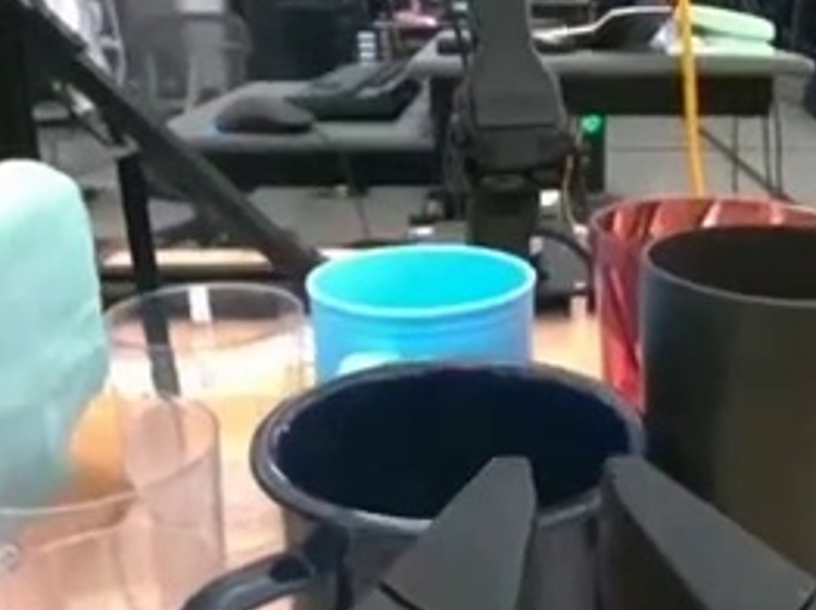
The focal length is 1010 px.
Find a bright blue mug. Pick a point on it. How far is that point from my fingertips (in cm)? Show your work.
Where the fingertips would meet: at (581, 496), depth ≈ 10.9 cm
Bright blue mug: at (412, 322), depth ≈ 34.8 cm
Ahead = object depth − fingertip depth = 34.8 − 10.9 = 23.9 cm
Right of the fingertips ≈ -3.5 cm
Down from the fingertips ≈ -2.0 cm
Distance = √(ahead² + right² + down²) = √(23.9² + (-3.5)² + (-2.0)²) = 24.2 cm
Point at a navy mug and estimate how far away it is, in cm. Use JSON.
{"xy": [372, 446], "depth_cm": 30.4}
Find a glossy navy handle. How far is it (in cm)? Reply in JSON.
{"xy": [266, 580], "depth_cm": 23.7}
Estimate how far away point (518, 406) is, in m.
0.301
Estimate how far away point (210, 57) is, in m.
4.214
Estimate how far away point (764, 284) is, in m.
0.286
